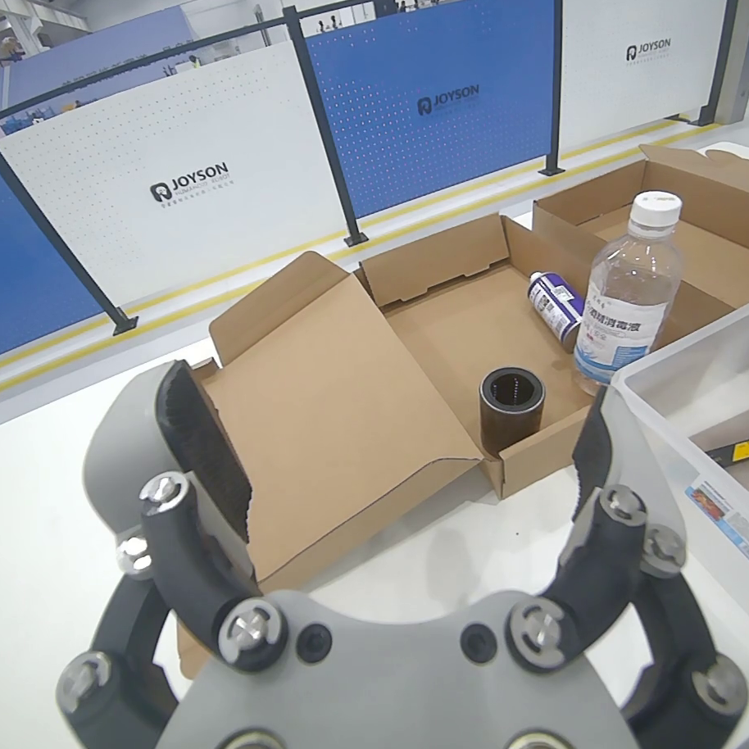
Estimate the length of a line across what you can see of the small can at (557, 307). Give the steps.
Actual size ≈ 4.3 cm
Opposite edges: (543, 319), (576, 293)
Size in pixels = √((576 − 543)² + (319 − 293)²) = 42 px
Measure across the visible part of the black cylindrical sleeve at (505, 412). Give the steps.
Actual size ≈ 4.8 cm
Opposite edges: (479, 412), (542, 412)
Size in pixels = 542 − 479 = 63 px
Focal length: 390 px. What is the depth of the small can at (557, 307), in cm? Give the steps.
Distance = focal length × actual size / size in pixels = 390 × 4.3 / 42 = 39.9 cm
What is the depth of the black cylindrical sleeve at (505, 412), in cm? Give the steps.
Distance = focal length × actual size / size in pixels = 390 × 4.8 / 63 = 29.7 cm
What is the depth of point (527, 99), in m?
2.370
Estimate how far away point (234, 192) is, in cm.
212.8
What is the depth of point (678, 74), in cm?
259.8
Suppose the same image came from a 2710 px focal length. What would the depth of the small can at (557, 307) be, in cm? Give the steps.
Distance = focal length × actual size / size in pixels = 2710 × 4.3 / 42 = 277.5 cm
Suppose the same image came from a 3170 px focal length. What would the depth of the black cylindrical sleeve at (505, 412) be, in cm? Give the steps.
Distance = focal length × actual size / size in pixels = 3170 × 4.8 / 63 = 241.5 cm
